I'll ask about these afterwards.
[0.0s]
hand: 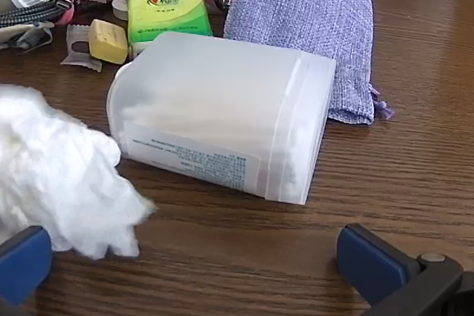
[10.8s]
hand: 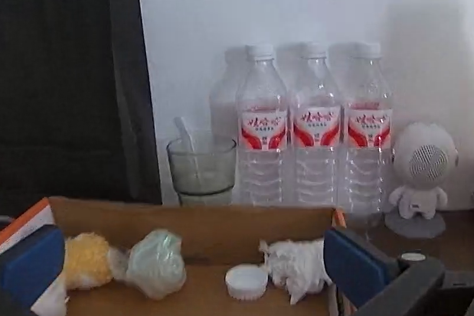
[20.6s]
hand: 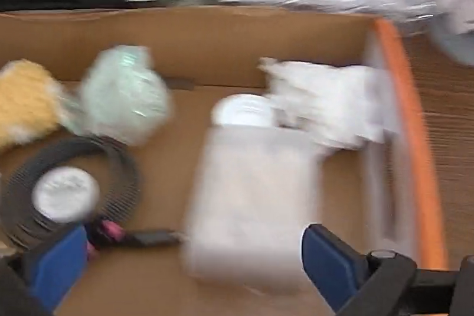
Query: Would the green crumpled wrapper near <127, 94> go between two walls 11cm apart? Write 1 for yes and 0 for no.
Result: 1
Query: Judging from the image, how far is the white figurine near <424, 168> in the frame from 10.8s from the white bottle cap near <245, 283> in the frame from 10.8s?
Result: approx 25.1cm
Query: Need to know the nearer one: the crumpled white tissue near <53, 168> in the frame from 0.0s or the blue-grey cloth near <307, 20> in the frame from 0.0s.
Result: The crumpled white tissue.
